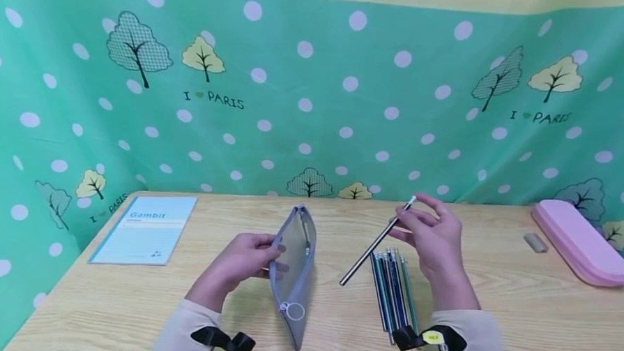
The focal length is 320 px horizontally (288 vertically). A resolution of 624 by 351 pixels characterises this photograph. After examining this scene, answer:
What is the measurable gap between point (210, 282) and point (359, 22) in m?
0.458

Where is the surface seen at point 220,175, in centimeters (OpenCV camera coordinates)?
(-20.7, 0.0, 72.6)

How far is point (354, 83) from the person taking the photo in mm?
573

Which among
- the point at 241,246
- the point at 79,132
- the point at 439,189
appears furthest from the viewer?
the point at 439,189

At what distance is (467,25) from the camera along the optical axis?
0.514 meters

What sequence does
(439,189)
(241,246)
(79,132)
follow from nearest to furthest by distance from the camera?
(241,246), (79,132), (439,189)

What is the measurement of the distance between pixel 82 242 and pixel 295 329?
0.499 m

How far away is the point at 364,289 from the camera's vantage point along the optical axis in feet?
1.771

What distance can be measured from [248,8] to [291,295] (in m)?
0.458

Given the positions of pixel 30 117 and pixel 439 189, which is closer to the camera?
pixel 30 117

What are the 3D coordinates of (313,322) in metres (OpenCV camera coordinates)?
(0.002, 0.255, 0.487)

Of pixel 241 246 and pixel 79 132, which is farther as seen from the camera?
pixel 79 132

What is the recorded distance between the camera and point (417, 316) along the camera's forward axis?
0.493 metres

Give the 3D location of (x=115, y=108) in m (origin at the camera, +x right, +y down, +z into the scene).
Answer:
(-0.379, -0.142, 0.631)

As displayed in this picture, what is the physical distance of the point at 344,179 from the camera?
2.342ft

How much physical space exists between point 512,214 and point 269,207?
1.790ft

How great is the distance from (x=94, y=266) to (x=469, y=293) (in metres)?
0.619

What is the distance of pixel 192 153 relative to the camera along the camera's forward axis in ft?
2.252

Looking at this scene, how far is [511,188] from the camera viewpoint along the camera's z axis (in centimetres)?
73.3

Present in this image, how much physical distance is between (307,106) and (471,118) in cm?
30.8

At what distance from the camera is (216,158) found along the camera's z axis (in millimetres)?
696

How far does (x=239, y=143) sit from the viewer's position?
0.669 metres
